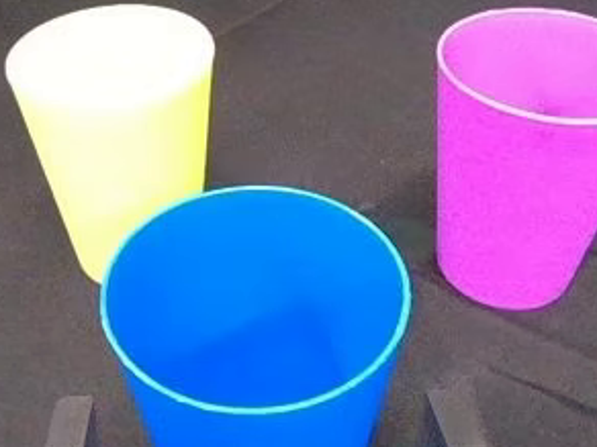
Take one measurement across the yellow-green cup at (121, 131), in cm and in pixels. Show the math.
Physical size ≈ 5.4 cm
Opposite edges: (42, 163), (210, 97)
Size in the image = √((210 - 42)² + (163 - 97)²) = 180 px
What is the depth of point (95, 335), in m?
0.265
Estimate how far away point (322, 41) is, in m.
0.413
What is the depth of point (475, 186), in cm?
23.5
